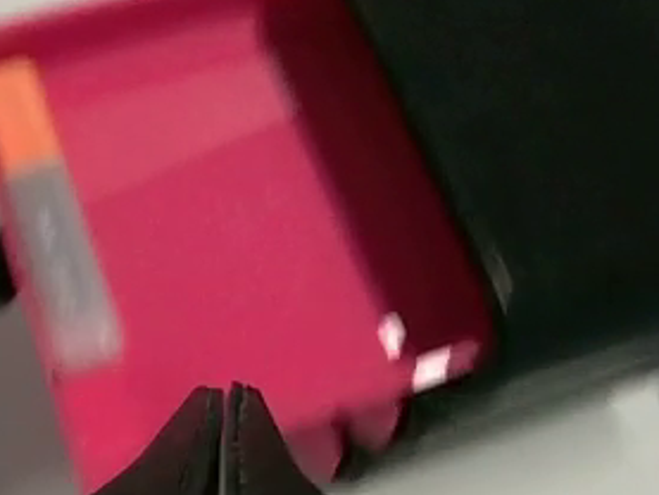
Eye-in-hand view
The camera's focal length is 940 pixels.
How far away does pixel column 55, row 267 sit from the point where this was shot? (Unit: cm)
31.3
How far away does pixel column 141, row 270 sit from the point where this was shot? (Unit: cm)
32.4
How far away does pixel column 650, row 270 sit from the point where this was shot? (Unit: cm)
32.5
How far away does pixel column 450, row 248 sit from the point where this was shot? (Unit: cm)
31.8
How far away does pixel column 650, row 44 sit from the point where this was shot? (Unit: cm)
37.9
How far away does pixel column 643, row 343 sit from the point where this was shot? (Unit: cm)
34.9
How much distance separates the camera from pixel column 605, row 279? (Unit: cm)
31.6
